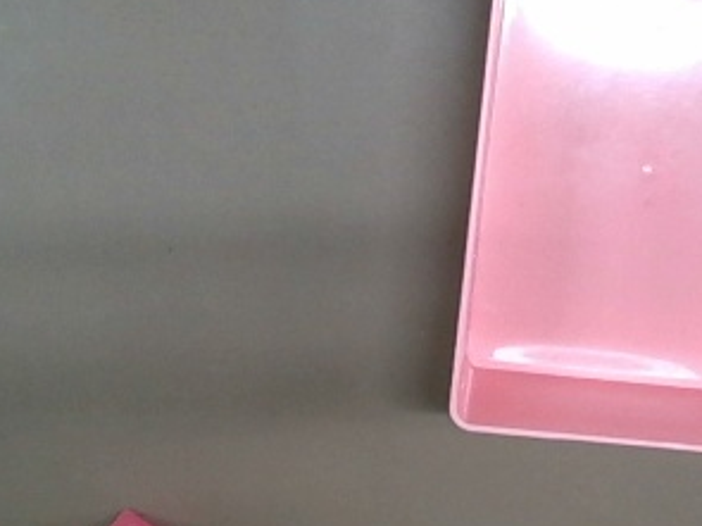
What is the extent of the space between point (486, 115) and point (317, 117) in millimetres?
127

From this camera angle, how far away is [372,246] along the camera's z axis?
656mm

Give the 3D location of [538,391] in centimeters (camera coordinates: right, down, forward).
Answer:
(13.1, 8.9, 62.8)

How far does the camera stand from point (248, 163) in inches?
25.76

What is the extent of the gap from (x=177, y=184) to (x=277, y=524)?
0.877ft

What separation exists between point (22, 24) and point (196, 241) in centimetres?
18.4

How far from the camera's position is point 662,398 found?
63.0cm

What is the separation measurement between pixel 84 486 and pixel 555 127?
44.3 cm

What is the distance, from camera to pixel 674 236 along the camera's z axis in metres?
0.629

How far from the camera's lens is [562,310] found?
650 millimetres

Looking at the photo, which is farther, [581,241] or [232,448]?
[232,448]

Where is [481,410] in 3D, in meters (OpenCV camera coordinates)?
(0.086, 0.096, 0.593)

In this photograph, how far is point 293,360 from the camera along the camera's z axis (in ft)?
2.233

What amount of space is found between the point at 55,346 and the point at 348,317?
21.7 centimetres

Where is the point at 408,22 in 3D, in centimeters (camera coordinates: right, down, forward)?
(3.9, -16.1, 62.1)

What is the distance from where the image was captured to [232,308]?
2.224 ft

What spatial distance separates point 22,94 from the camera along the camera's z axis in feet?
2.176

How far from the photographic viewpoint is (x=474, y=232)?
1.848 ft

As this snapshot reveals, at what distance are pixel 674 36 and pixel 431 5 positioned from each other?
0.164 m

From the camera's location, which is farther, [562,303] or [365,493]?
[365,493]

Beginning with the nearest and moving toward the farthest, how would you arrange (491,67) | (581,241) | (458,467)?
(491,67) < (581,241) < (458,467)

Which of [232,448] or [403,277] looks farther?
[232,448]

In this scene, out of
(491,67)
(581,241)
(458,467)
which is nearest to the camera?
(491,67)
